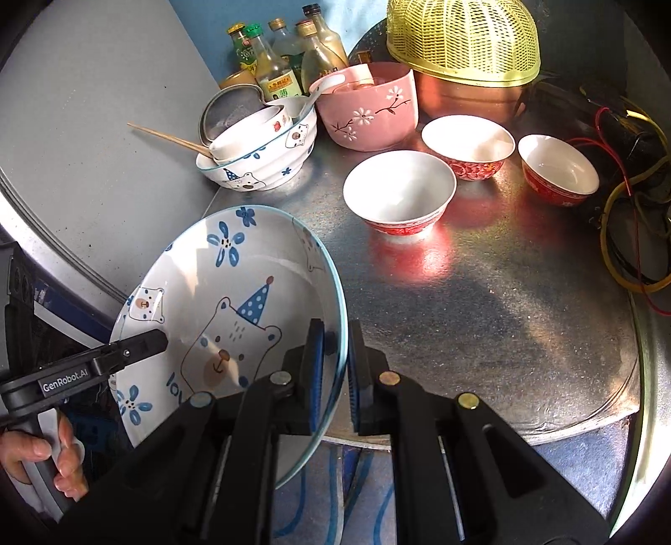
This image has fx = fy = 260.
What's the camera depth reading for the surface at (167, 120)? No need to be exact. 351mm
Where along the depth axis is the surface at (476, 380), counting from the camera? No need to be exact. 163mm
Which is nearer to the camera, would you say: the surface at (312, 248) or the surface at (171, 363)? The surface at (312, 248)
